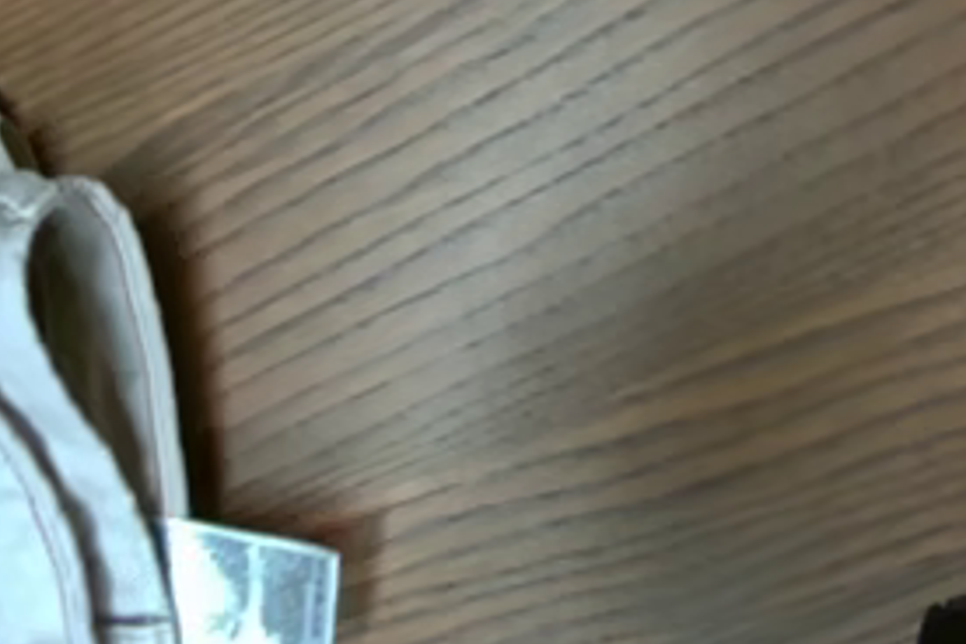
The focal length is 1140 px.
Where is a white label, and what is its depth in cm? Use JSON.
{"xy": [250, 579], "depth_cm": 32.1}
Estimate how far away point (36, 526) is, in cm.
31.8
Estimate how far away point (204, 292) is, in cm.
32.9
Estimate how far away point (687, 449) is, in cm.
30.9
